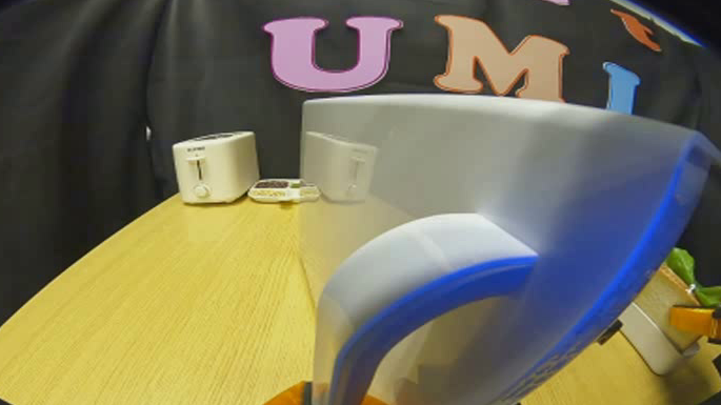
- table (x, y): column 155, row 329
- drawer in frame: NO
- the spot at column 187, row 397 camera range (centimetres): 19
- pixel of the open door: Open door not found
